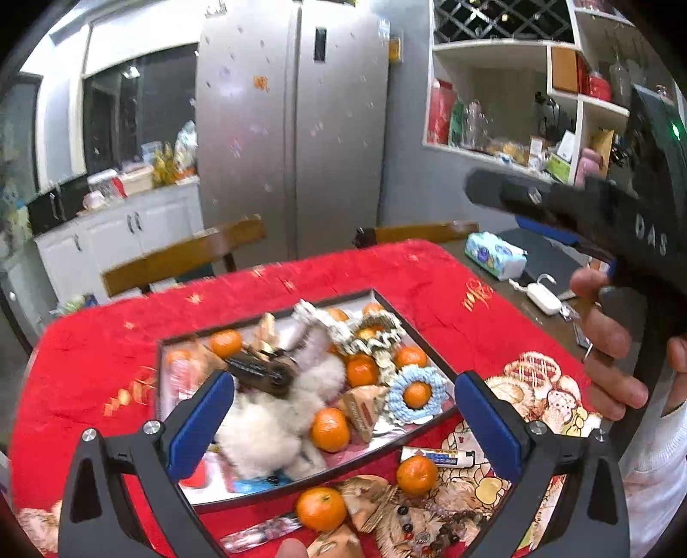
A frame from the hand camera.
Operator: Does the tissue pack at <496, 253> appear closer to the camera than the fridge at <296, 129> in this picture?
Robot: yes
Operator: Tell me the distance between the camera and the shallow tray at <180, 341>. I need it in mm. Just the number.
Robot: 286
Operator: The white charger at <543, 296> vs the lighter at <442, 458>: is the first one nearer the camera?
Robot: no
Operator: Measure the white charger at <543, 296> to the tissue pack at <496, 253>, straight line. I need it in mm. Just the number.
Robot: 149
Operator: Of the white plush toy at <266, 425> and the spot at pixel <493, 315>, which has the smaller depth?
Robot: white plush toy at <266, 425>
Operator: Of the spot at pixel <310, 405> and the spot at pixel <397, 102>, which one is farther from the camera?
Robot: spot at pixel <397, 102>
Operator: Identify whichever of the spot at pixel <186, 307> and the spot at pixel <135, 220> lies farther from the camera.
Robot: spot at pixel <135, 220>
